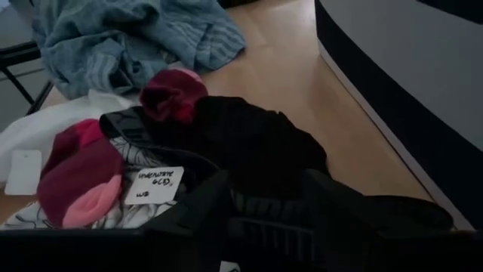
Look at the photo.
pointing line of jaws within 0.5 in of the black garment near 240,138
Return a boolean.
False
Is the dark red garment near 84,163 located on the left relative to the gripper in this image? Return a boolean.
True
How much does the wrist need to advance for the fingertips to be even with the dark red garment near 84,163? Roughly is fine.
The dark red garment near 84,163 is 4 in ahead.
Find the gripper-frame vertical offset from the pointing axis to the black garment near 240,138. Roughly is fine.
Go 1 in down.
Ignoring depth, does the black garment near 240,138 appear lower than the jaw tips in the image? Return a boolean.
False.
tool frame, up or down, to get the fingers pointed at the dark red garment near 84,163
It's down in the gripper's frame.
